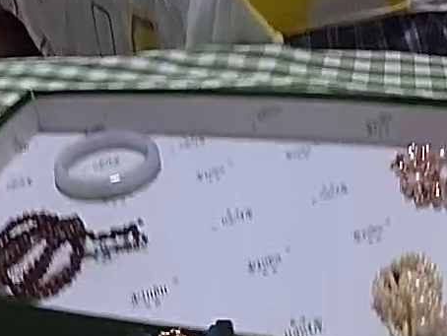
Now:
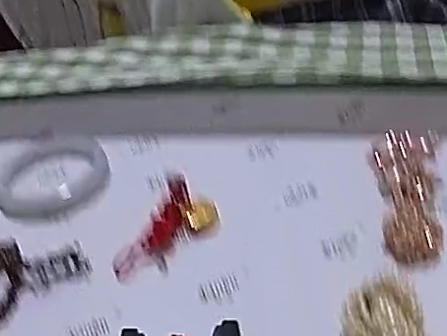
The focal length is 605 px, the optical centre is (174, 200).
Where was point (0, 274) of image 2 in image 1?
[64, 244]
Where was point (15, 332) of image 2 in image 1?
[80, 293]
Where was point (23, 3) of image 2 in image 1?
[48, 13]
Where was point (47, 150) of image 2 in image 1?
[101, 141]
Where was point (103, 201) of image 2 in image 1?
[155, 187]
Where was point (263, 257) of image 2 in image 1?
[302, 239]
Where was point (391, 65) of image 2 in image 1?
[410, 88]
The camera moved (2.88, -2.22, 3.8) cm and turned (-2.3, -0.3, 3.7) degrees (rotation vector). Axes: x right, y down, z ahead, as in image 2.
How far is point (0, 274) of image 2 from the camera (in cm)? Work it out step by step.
Same point in image 1: (64, 244)
Lens distortion: too large to triangulate
Depth by eye ≈ 29.3 cm
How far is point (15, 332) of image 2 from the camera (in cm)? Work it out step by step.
Same point in image 1: (80, 293)
Lens distortion: too large to triangulate
Depth by eye ≈ 26.2 cm
